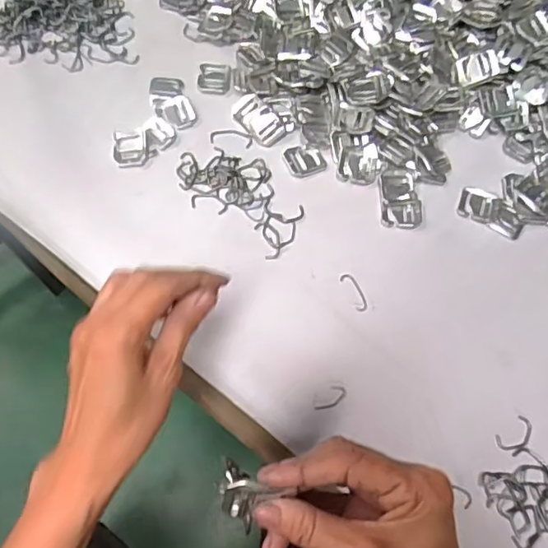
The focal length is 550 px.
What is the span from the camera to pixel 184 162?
0.492 m

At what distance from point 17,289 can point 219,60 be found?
3.074 ft

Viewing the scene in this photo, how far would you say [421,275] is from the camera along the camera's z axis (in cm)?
45.9

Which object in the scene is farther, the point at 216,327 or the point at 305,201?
the point at 305,201

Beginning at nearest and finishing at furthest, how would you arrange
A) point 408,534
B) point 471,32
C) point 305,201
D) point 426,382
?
point 408,534
point 426,382
point 305,201
point 471,32

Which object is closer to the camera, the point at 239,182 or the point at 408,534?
the point at 408,534

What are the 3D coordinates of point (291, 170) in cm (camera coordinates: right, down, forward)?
(1.6, -9.3, 49.3)

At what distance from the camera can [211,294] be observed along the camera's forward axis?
1.054 feet

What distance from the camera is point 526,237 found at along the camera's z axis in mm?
476

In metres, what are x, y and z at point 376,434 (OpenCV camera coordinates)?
(0.076, 0.120, 0.408)

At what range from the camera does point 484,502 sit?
39.4 centimetres

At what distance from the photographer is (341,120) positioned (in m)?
0.503

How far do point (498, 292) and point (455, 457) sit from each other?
14.1cm

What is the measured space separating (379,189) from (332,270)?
90mm

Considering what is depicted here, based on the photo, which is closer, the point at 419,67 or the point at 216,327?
the point at 216,327

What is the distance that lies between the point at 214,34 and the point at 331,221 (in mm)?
228

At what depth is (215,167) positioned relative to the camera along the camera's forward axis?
19.33 inches

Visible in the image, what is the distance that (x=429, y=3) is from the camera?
0.543 meters

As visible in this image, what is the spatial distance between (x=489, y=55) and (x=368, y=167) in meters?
0.156

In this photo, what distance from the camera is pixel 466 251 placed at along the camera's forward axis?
18.50 inches

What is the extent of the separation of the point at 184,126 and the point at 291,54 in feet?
0.404

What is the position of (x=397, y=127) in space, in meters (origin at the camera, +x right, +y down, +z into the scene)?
(0.112, -0.134, 0.501)

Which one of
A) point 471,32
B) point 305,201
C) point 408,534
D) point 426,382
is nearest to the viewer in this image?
point 408,534
